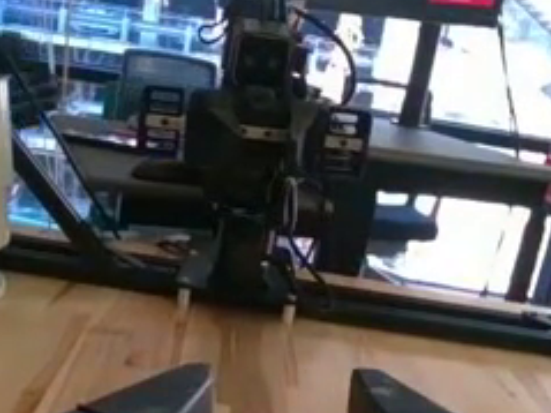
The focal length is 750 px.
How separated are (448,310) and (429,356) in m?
0.12

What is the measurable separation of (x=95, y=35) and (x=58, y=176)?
9.246 ft

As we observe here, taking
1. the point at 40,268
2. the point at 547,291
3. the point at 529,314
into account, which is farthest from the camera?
the point at 547,291

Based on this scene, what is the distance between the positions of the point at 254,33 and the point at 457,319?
39.2cm

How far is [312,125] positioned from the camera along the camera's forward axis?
594 mm

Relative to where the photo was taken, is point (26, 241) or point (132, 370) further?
point (26, 241)

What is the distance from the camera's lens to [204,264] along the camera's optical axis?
798mm

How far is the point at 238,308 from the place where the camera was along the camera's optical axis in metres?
0.76

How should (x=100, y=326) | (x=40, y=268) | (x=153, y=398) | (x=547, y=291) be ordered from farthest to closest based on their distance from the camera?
(x=547, y=291) > (x=40, y=268) > (x=100, y=326) > (x=153, y=398)

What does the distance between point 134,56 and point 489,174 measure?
2583 mm

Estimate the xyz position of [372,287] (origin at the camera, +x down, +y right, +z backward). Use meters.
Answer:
(0.096, 0.112, -0.885)

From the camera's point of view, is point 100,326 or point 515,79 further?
point 515,79

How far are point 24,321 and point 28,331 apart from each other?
1.8cm

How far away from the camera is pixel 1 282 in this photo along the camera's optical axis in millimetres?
680

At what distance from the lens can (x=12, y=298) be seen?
674mm

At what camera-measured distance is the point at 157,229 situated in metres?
1.00

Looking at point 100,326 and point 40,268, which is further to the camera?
point 40,268

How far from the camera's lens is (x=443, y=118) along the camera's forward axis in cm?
358.9

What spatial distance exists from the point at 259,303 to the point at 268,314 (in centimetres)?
1.6

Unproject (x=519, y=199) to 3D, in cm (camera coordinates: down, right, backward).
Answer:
(-0.8, 37.6, -119.5)

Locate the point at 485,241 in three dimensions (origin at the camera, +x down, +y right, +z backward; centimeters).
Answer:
(15.5, 89.3, -328.4)

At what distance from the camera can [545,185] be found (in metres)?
1.20

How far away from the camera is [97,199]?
973 mm
